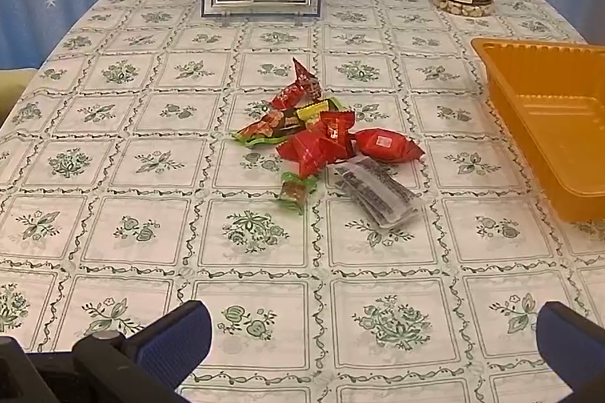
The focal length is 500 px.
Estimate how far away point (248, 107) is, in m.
0.521
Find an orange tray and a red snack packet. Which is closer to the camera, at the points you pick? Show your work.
Orange tray: pixel (604, 143), depth ≈ 53.0 cm
Red snack packet: pixel (389, 146), depth ≈ 44.3 cm
Compare the depths: 44.3 < 53.0
Answer: red snack packet
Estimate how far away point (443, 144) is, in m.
0.496
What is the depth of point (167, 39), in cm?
61.9
